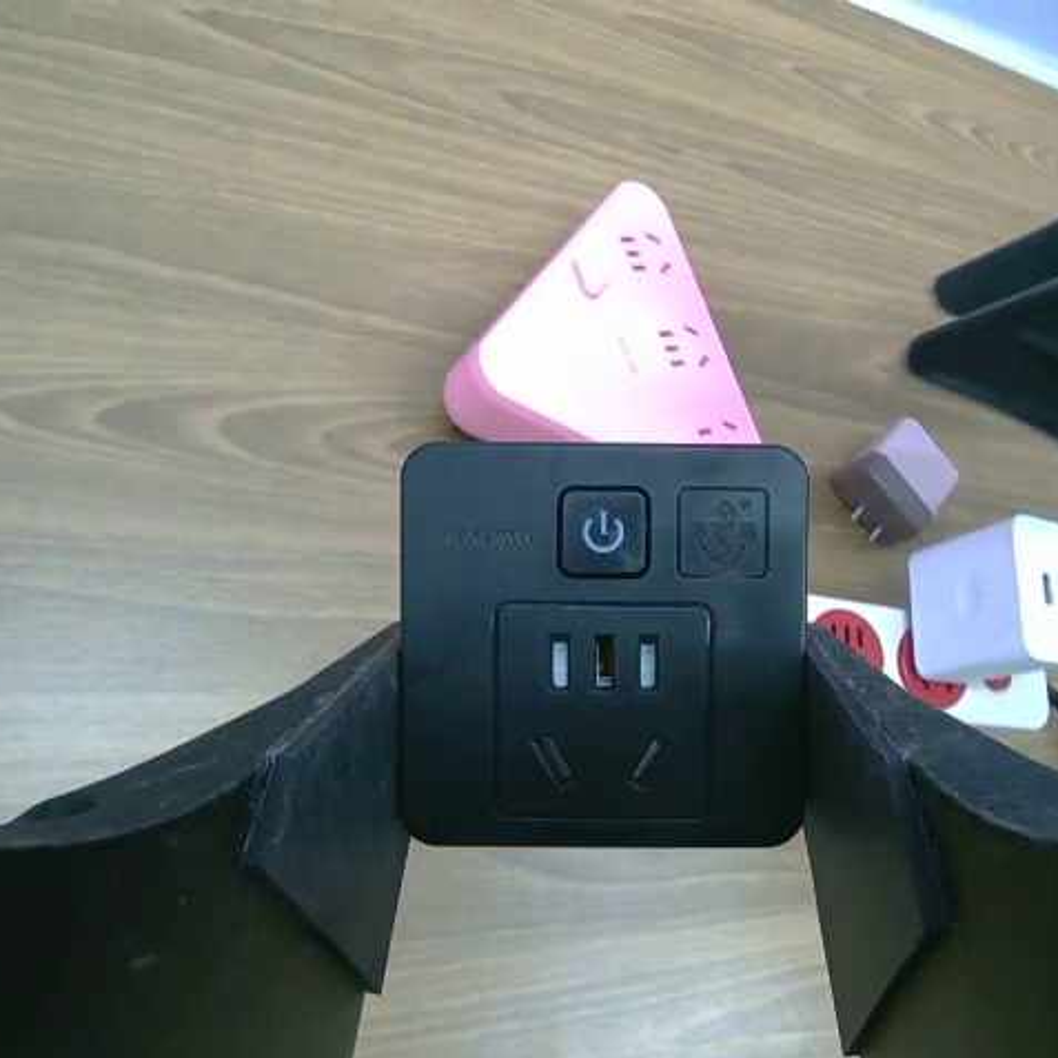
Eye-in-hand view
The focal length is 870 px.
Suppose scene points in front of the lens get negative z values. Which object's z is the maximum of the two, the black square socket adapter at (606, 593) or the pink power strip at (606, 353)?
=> The black square socket adapter
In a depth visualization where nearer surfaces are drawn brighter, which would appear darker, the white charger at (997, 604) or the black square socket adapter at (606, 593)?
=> The white charger
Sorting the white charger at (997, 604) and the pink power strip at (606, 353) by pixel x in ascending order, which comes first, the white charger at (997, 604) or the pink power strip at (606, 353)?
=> The pink power strip
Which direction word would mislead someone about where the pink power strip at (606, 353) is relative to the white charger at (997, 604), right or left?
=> Right
